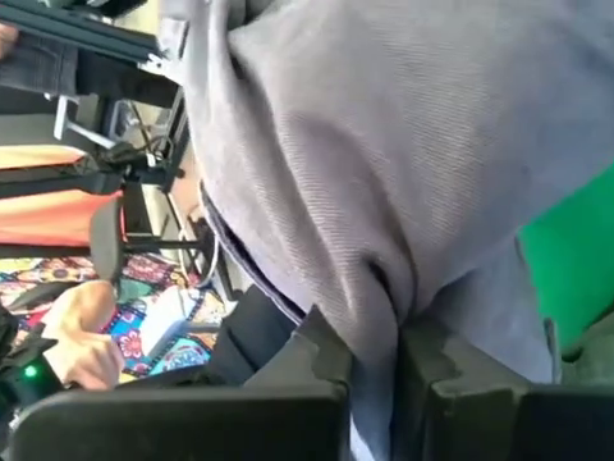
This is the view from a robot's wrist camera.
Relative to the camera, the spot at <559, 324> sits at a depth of 11 inches.
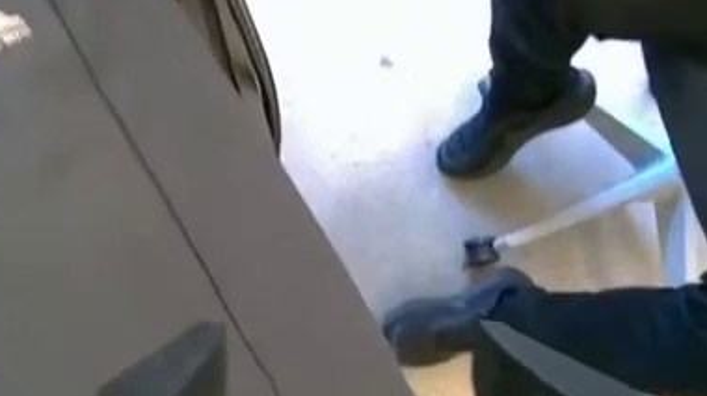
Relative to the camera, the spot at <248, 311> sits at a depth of 7 inches.
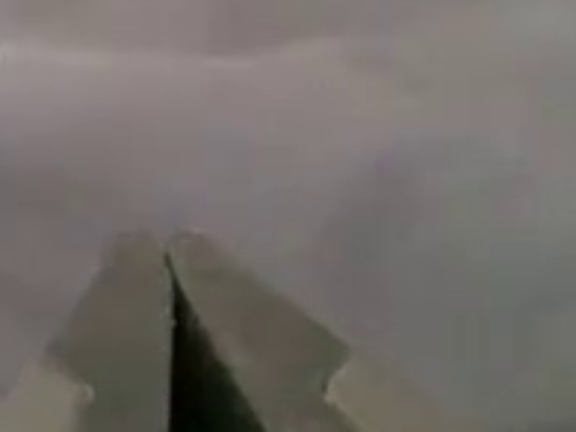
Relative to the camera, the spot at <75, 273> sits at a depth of 6 inches.
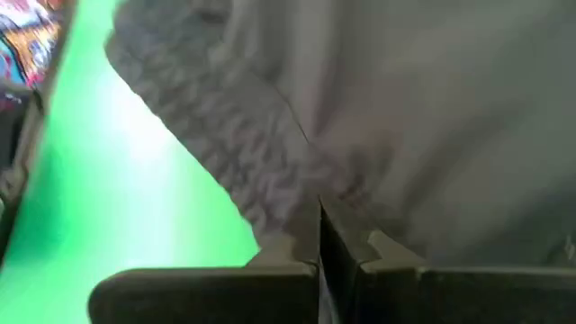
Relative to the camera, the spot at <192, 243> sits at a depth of 6 inches.
